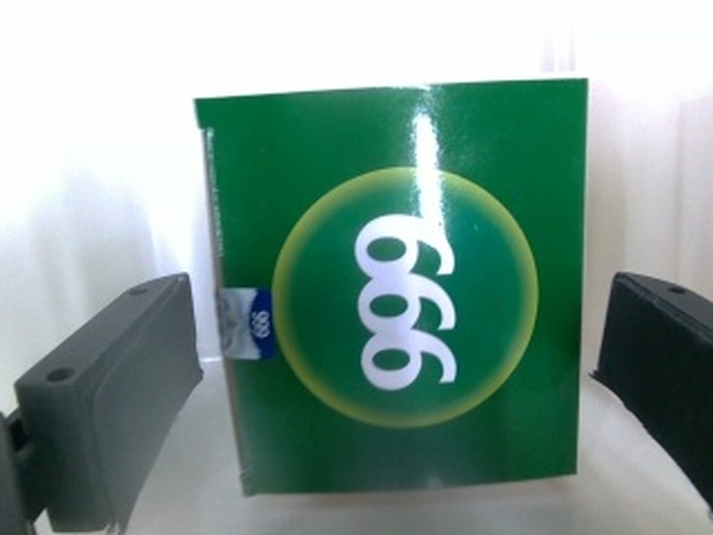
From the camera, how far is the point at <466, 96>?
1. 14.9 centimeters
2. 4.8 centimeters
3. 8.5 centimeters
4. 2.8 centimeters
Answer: 3
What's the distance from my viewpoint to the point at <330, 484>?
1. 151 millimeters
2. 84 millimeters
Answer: 2
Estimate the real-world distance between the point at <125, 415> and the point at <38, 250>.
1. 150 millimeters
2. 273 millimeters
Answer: 1
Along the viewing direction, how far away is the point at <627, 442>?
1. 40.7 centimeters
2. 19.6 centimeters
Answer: 2
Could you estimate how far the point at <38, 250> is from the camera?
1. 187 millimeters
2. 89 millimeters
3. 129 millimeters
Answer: 1
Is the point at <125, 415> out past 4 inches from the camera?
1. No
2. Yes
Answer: 1
